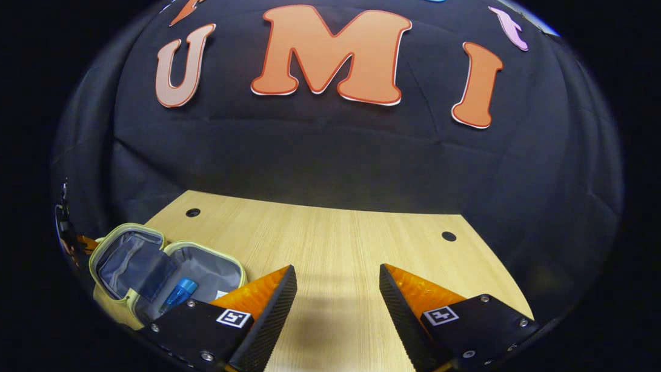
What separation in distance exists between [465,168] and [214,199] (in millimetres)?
855

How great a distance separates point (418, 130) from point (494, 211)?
0.577 m

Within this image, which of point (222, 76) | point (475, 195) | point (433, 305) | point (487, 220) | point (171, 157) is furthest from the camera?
point (487, 220)

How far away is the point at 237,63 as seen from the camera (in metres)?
0.349

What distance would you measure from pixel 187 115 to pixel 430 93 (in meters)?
0.670

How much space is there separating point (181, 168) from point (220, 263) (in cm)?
44.8

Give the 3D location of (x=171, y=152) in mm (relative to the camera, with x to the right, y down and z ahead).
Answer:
(-556, -128, 502)

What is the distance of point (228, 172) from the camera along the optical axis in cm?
55.6

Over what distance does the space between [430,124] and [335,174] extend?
0.299 m

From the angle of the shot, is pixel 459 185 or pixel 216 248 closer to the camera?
pixel 216 248

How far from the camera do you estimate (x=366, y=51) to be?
0.327 m

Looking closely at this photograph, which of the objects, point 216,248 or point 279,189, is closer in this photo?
point 216,248

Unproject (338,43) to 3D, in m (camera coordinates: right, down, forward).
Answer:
(0.017, -0.357, 0.319)

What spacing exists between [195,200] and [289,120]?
1.596 feet

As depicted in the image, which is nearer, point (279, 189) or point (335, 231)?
point (335, 231)

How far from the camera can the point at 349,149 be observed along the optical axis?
488mm

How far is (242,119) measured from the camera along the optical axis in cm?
44.1

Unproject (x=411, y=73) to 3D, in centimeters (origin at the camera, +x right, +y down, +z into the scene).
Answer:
(18.8, -29.5, 35.2)

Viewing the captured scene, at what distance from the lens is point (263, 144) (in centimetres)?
48.9

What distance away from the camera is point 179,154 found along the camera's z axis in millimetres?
506

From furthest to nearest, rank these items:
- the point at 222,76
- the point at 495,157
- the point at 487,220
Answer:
1. the point at 487,220
2. the point at 495,157
3. the point at 222,76

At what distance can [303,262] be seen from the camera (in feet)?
1.386

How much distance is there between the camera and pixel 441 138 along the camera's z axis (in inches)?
17.61
